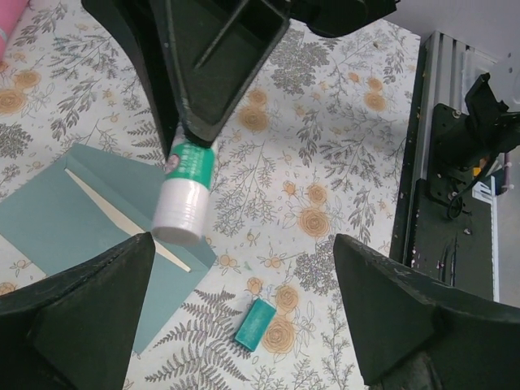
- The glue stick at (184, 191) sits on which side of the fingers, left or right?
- left
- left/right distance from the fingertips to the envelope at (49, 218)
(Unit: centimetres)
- 21.1 centimetres to the left
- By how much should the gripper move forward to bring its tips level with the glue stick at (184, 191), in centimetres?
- 0.6 centimetres
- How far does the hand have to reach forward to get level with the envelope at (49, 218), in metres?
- 0.144 metres
